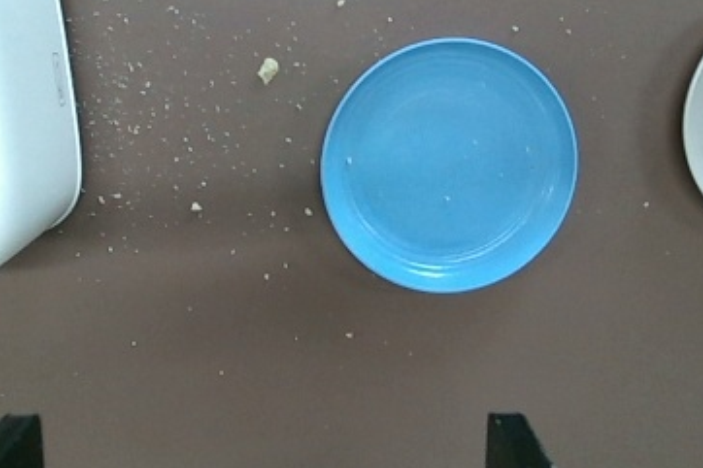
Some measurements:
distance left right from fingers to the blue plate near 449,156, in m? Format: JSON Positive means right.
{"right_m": 0.115}

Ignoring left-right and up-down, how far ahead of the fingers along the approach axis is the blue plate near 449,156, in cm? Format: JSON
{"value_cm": 43.1}

